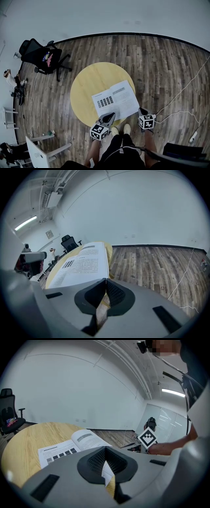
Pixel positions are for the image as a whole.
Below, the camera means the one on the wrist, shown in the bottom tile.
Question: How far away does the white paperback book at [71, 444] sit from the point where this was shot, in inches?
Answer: roughly 8.1 inches

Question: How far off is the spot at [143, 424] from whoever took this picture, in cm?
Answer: roughly 314.8 centimetres

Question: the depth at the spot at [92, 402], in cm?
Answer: roughly 142.6 centimetres

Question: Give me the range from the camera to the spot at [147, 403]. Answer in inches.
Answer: roughly 114.3 inches

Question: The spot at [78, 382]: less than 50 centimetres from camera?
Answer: no

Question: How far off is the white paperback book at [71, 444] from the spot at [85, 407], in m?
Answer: roughly 1.379 metres

